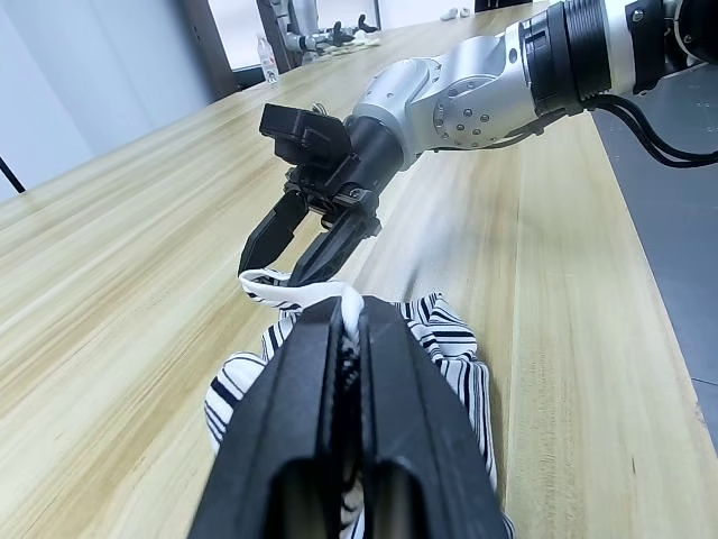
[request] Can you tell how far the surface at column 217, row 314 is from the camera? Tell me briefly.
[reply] It's about 12.7 inches away.
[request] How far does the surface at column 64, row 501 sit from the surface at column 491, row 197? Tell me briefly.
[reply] Around 18.2 inches, point to point.
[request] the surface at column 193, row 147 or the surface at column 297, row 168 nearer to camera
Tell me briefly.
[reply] The surface at column 297, row 168 is the nearer one.
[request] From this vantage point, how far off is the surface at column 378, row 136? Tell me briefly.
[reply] The depth is 9.4 inches.
